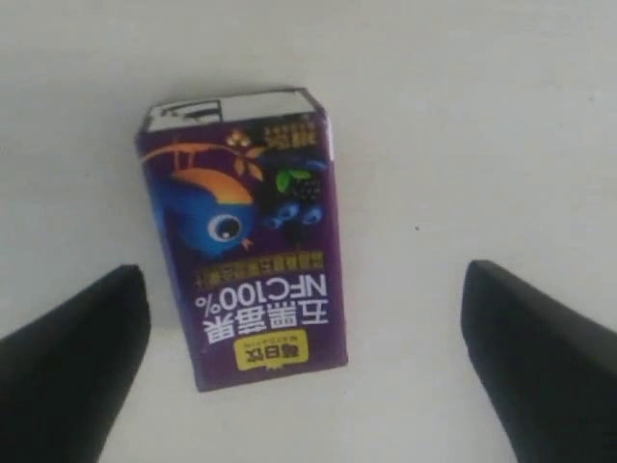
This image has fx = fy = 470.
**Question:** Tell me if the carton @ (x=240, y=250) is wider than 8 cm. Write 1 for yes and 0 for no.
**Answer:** 0

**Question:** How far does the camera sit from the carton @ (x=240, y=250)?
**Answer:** 127 mm

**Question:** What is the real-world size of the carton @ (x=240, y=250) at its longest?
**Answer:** 86 mm

